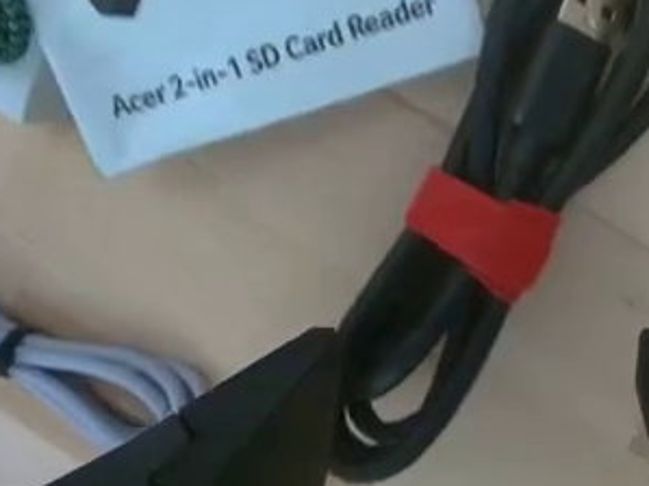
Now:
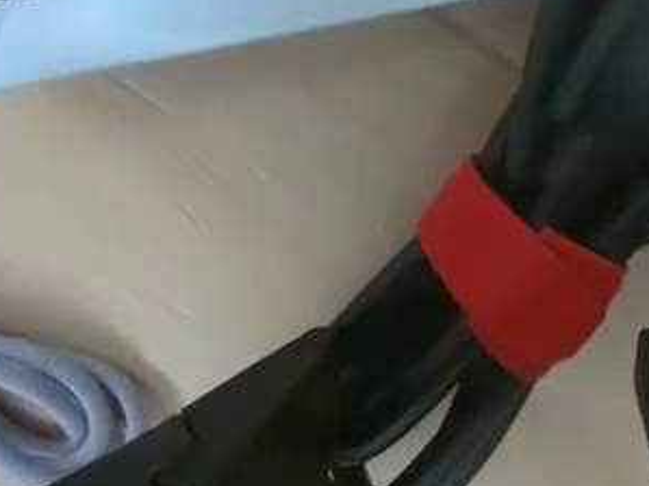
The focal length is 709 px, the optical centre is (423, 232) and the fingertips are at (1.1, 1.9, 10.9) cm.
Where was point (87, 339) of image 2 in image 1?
[172, 347]
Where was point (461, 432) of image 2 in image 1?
[457, 365]
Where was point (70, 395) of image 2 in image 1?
[158, 388]
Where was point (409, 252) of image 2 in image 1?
[403, 239]
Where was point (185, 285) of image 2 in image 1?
[239, 301]
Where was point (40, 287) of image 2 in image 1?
[139, 310]
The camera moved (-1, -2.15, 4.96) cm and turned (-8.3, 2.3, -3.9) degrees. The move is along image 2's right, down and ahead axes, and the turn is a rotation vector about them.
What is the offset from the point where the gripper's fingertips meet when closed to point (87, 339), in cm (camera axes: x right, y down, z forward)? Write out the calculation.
Match in image 1: (172, 347)
Lens distortion: small
Without the rotation = (172, 347) rotated by (8.3, -2.3, 3.9) degrees = (139, 226)
Shift in y = 226 - 339 = -113 px
Pixels from centre = 226 - 232 = -6 px
Depth = (focal length · move down - pixels from centre · move ahead) / shift = (709 · (-2.15) - (-6) · 4.96) / (-113) = (-1524.35 - (-29.76)) / (-113) = -1494.59 / (-113) = 13.2 cm
Right of the camera = (x - centre x) · depth / focal length = (87 - 423) · 13.2 / 709 = -6.3 cm
Down from the camera = (y - centre y) · depth / focal length = (339 - 232) · 13.2 / 709 = 2.0 cm
From the fingertips = (right, down, depth) - fingertips = (-6.3, 2.0, 13.2) - (1.1, 1.9, 10.9) = (-7.4, 0.1, 2.3) cm
Is that point where the fingertips would close? no
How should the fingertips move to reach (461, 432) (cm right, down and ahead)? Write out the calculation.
Match in image 1: (457, 365)
Lens distortion: small
Without the rotation = (457, 365) rotated by (8.3, -2.3, 3.9) degrees = (423, 262)
Shift in y = 262 - 432 = -170 px
Pixels from centre = 262 - 232 = 30 px
Depth = (focal length · move down - pixels from centre · move ahead) / shift = (709 · (-2.15) - 30 · 4.96) / (-170) = (-1524.35 - 148.8) / (-170) = -1673.15 / (-170) = 9.8 cm
Right of the camera = (x - centre x) · depth / focal length = (461 - 423) · 9.8 / 709 = 0.5 cm
Down from the camera = (y - centre y) · depth / focal length = (432 - 232) · 9.8 / 709 = 2.8 cm
From the fingertips = (right, down, depth) - fingertips = (0.5, 2.8, 9.8) - (1.1, 1.9, 10.9) = (-0.6, 0.9, -1.1) cm
Is that point where the fingertips would close? yes
